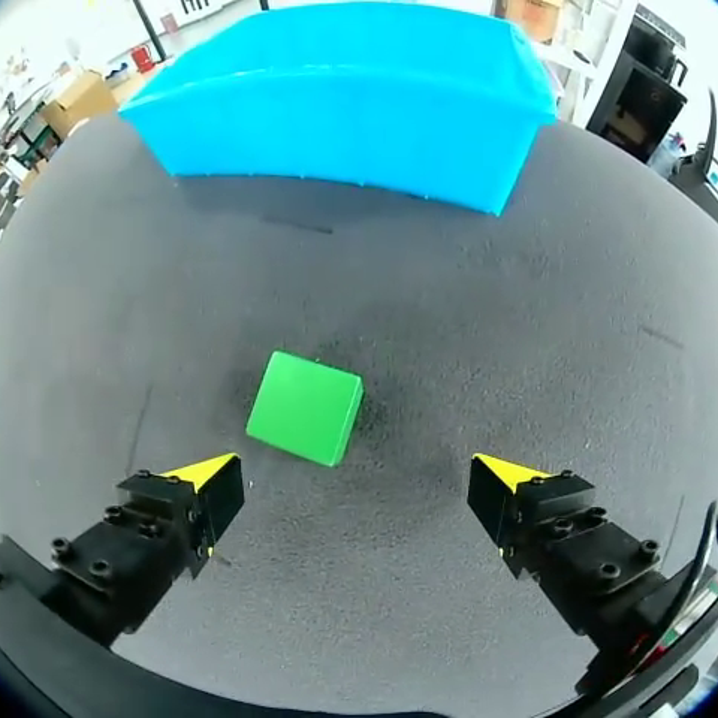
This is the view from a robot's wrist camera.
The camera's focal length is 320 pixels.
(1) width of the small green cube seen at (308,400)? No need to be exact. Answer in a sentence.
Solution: I'd estimate 3 centimeters.
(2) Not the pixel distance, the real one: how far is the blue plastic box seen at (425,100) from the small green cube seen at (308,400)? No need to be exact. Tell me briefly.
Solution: About 12 centimeters.
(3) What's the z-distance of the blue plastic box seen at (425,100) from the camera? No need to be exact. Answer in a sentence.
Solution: I'd say 9 centimeters.
